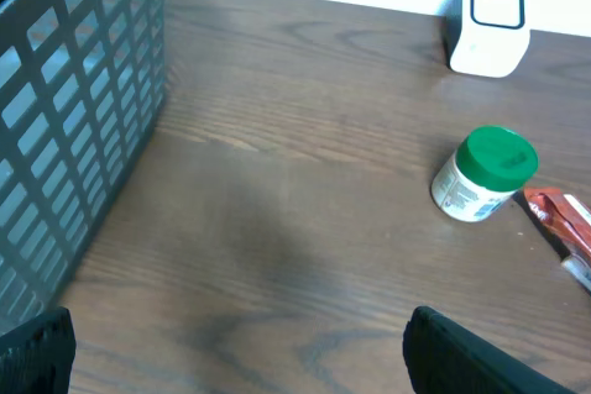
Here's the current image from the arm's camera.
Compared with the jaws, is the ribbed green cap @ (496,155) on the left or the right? Right
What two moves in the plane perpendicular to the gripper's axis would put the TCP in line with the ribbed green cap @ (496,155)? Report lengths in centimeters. 24.2 cm right, 6.5 cm down
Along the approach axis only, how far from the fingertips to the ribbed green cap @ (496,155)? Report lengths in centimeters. About 27.7 cm
